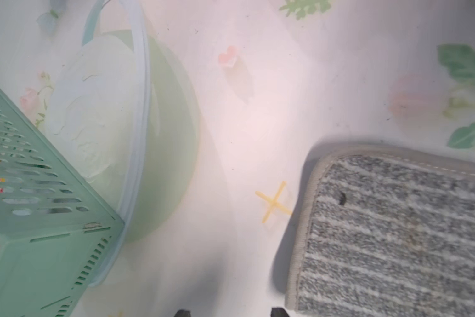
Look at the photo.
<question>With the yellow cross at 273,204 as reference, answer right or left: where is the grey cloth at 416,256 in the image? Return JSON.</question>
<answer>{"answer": "right"}</answer>
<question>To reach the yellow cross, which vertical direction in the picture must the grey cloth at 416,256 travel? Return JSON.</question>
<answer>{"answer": "up"}</answer>
